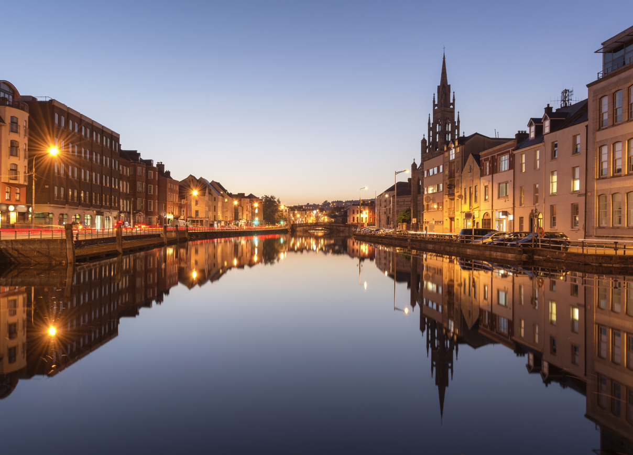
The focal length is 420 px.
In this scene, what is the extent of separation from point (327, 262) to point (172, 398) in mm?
33082

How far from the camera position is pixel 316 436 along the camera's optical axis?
5754 millimetres

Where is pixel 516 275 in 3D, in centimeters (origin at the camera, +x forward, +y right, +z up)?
(2467, 1173, -281)

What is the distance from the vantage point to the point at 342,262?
39.5 meters

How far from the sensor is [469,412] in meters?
6.55

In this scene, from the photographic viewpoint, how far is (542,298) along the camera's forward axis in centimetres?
1641

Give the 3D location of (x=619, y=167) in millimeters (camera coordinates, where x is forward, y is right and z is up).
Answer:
(32656, 23491, 4650)

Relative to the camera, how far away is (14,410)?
6594 millimetres

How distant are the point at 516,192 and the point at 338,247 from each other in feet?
96.3

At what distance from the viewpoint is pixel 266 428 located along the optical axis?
5.97m

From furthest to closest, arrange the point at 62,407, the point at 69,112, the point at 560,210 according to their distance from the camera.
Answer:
1. the point at 69,112
2. the point at 560,210
3. the point at 62,407

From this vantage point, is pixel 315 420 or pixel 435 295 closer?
pixel 315 420

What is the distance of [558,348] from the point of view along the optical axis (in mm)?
9641

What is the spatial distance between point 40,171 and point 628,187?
209 feet

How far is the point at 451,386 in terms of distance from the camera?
7.76 meters

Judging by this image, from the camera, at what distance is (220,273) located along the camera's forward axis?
2831 cm

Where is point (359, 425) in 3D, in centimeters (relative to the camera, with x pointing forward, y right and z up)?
(605, 62, -284)

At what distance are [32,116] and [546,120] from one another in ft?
202

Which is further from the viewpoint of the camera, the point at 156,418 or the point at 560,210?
the point at 560,210

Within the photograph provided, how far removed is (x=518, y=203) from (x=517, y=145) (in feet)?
23.1

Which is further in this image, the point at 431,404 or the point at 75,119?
the point at 75,119

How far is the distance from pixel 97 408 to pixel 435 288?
16075mm

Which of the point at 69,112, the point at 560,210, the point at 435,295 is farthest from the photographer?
the point at 69,112
